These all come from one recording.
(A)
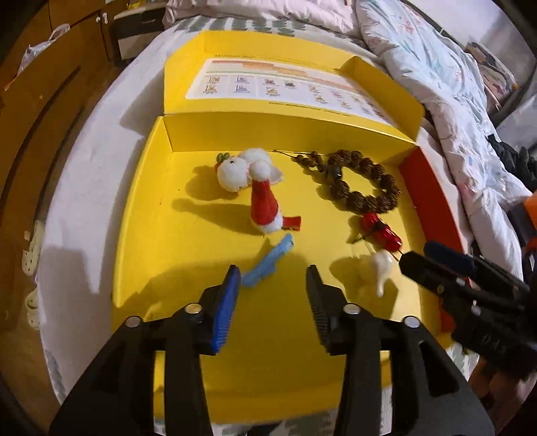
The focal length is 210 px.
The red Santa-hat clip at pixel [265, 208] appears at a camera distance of 6.1 inches.
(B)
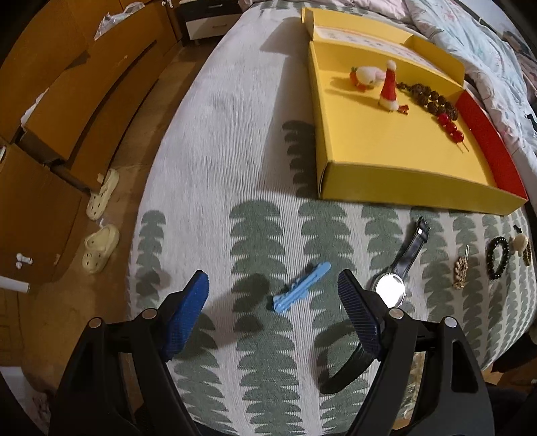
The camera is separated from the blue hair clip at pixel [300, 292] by 6.1 inches.
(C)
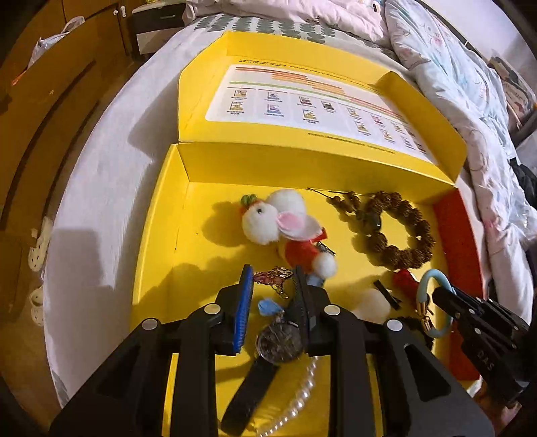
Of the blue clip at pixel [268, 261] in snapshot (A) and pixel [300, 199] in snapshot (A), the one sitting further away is pixel [300, 199] in snapshot (A).
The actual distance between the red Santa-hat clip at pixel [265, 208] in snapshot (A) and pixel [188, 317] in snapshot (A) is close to 3.9 inches.
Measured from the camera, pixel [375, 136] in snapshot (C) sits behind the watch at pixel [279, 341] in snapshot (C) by 2.3 inches.
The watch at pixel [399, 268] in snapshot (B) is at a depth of 6.7 inches.
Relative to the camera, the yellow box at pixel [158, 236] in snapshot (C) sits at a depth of 5.1 inches.
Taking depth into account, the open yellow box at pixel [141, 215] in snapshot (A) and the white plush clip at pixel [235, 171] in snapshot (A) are 3.3 inches apart.
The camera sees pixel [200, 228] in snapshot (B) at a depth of 7.4 inches.
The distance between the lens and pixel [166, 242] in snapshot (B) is 7.5 inches.
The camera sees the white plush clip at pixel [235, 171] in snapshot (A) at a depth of 6.5 inches.
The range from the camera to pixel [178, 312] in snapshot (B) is 2.9 inches.
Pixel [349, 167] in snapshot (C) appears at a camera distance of 7.0 inches.
